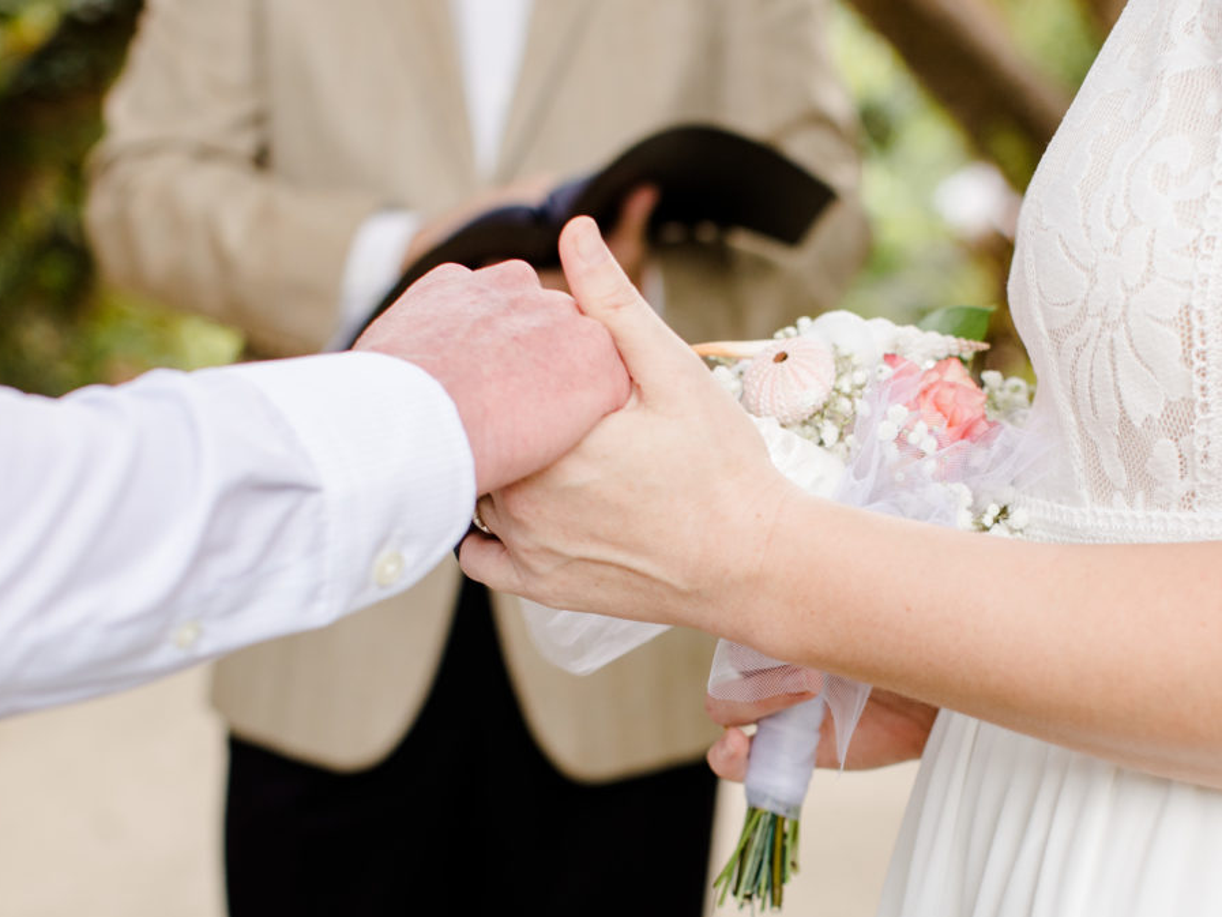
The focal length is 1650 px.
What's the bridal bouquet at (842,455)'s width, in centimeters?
Roughly 16.7 centimeters.
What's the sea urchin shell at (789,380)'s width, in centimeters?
Roughly 4.6 centimeters.
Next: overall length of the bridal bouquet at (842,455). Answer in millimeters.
284 millimeters end to end.
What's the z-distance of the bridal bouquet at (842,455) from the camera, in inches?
It's 29.4 inches away.
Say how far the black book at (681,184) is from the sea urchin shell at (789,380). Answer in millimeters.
Just about 345 millimeters.
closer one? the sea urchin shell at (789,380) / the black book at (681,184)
Should be the sea urchin shell.
